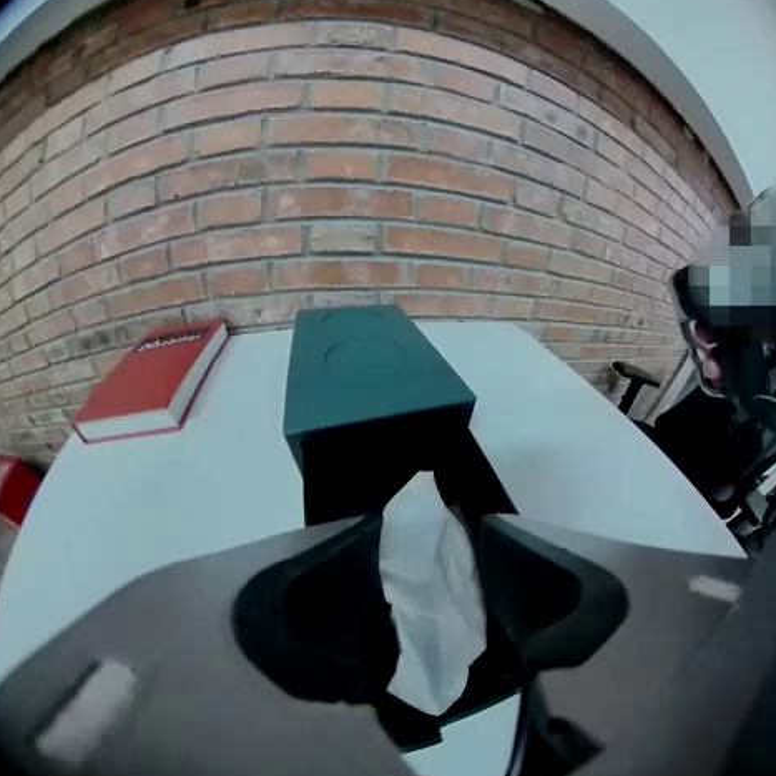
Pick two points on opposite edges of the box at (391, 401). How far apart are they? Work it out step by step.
Physical span ≈ 14.9 cm
Edge pixels: (285, 422), (468, 387)
Apparent span = √((468 - 285)² + (422 - 387)²) = 186 px
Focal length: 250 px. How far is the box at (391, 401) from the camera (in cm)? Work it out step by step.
Distance from the camera = focal length · physical span / apparent span = 250 · 14.9 / 186 = 20.0 cm
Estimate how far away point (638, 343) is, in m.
0.781
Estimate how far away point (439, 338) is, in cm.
45.7
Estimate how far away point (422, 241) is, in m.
0.407
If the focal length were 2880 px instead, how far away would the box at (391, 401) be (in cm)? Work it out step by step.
Distance from the camera = focal length · physical span / apparent span = 2880 · 14.9 / 186 = 230.7 cm
